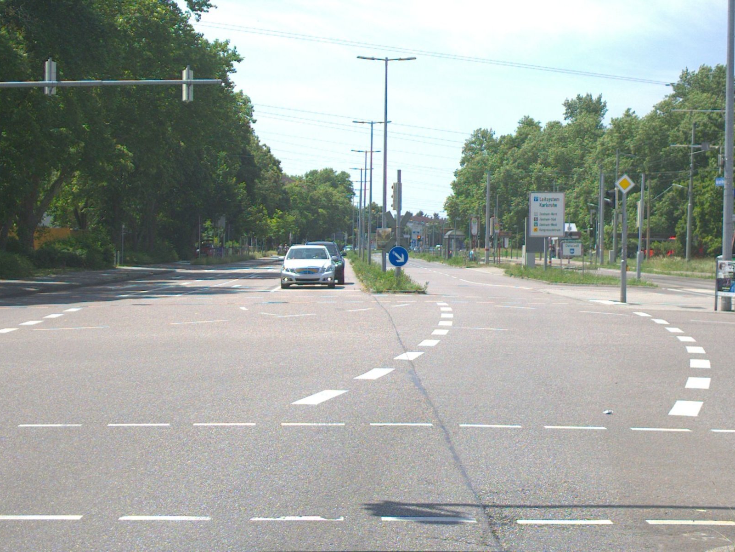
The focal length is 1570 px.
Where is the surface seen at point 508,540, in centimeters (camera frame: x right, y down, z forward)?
(72, 134, 806)

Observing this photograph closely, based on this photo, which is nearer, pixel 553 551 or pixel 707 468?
pixel 553 551

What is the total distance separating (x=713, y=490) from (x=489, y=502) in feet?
5.42

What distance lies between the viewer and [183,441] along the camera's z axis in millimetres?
11755

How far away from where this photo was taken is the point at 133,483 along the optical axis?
385 inches

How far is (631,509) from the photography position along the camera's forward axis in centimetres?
908

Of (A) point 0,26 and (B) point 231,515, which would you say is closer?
(B) point 231,515

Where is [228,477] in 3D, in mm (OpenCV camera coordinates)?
(-879, 1268, 10006)

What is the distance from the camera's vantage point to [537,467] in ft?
35.0

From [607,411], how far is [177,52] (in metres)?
64.4

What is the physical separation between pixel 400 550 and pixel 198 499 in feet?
6.22

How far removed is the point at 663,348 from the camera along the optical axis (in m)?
23.5

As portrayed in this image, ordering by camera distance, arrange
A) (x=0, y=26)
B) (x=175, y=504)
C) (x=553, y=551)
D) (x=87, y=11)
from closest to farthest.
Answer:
1. (x=553, y=551)
2. (x=175, y=504)
3. (x=0, y=26)
4. (x=87, y=11)

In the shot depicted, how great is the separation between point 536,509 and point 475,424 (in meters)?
4.06

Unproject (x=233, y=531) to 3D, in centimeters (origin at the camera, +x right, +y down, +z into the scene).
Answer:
(-70, 132, 825)

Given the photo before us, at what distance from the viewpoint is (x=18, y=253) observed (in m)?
63.7

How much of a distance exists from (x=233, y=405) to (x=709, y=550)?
7019 millimetres

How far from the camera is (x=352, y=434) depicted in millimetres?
12158

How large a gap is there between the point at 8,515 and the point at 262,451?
114 inches

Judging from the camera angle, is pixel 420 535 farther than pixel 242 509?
No

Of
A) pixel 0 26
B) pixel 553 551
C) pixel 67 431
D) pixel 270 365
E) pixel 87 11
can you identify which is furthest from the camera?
pixel 87 11

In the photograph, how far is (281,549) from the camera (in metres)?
7.69

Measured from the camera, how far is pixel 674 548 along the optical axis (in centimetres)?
800
